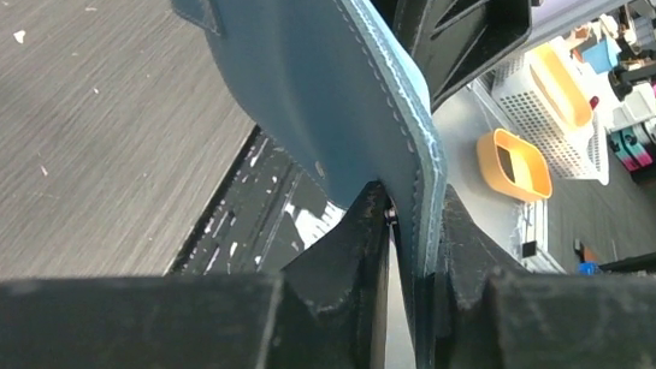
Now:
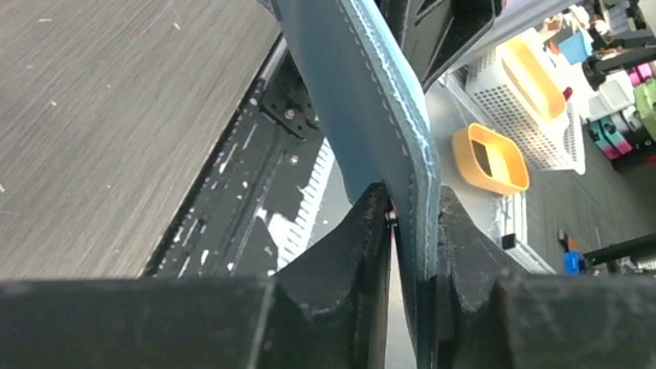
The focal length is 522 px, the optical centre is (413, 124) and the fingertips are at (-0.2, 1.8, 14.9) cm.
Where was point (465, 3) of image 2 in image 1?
[503, 12]
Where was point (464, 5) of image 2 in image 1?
[502, 14]
